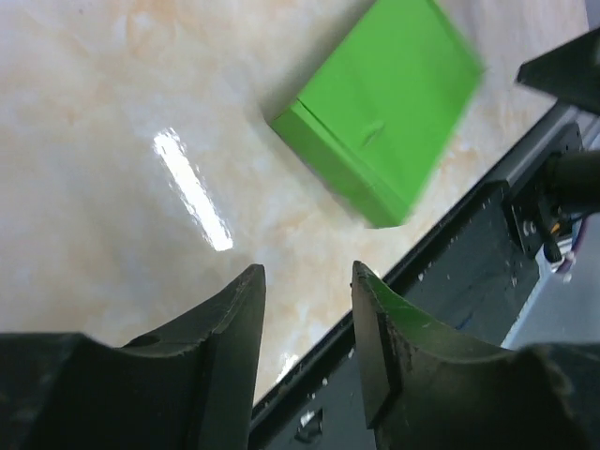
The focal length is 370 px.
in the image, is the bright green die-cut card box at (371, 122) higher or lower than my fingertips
Higher
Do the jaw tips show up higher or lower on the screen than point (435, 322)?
Higher
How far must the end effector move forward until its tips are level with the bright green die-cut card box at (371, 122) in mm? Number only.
73
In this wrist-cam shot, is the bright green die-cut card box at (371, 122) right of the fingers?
Yes
